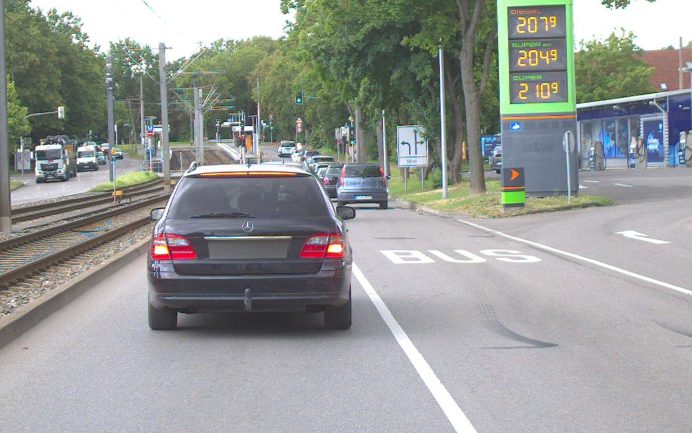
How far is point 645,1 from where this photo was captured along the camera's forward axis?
2143 inches

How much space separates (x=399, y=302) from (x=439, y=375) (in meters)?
6.55

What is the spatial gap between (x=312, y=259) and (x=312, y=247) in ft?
0.33

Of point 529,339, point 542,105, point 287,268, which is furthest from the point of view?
point 542,105

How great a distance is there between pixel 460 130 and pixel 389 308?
130ft

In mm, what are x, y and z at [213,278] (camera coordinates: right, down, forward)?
(-1068, 493, 14430)

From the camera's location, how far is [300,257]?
14.5 m

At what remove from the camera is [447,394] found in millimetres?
11878

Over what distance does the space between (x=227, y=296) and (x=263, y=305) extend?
306 mm

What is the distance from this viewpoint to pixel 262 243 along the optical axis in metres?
14.6

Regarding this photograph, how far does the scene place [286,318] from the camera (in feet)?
47.8

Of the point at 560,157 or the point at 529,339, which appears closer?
the point at 529,339

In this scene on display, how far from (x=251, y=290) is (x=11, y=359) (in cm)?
198

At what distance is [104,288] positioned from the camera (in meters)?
21.0

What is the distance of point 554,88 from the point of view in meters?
48.8

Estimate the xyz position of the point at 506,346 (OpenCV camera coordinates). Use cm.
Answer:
(135, 108, 1515)

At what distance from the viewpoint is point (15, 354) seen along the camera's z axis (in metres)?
14.2

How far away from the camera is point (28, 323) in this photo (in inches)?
611

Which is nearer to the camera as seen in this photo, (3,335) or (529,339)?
(3,335)

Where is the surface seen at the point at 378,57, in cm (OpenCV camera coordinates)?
(129, -619, 7045)

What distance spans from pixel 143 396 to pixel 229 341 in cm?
389

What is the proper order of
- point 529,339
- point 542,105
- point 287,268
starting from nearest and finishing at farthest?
point 287,268 < point 529,339 < point 542,105
